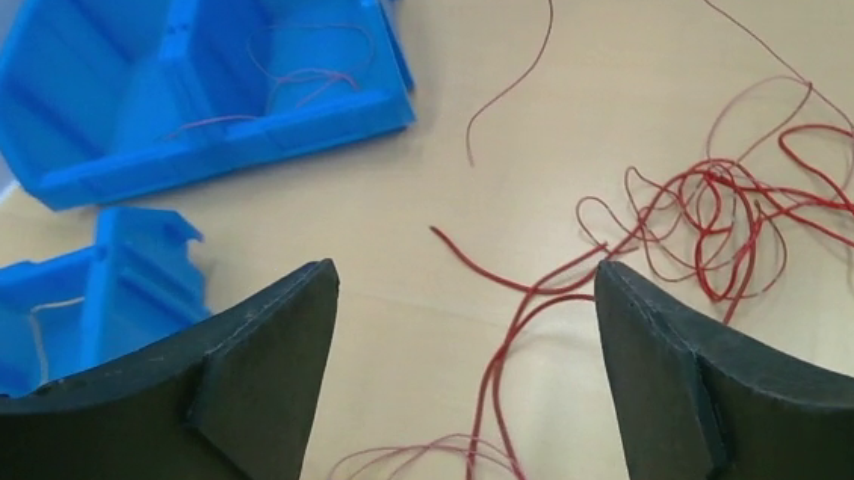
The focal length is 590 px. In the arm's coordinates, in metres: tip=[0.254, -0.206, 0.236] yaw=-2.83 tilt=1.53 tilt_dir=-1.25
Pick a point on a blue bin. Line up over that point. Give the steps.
Blue bin: at (200, 46)
Where the gripper would land: (563, 468)
Offset right in the picture ≈ -0.234 m
Offset up in the picture ≈ 0.281 m
Picture right, in the arm's axes = (cos(yaw), sin(yaw)) = (cos(-2.83), sin(-2.83)) = (-0.952, -0.307)
Picture up, in the arm's axes = (-sin(yaw), cos(yaw)) = (0.307, -0.952)
Move = offset right × picture right + offset up × picture up = -0.234 × (-0.952, -0.307) + 0.281 × (0.307, -0.952) = (0.309, -0.196) m
Target = tip + move = (0.254, -0.206) + (0.309, -0.196) = (0.563, -0.402) m
Distance to move = √(0.309² + (-0.196)²) = 0.366 m
Lined up before moving (within 0.02 m)? 0.366 ≥ 0.02, so no
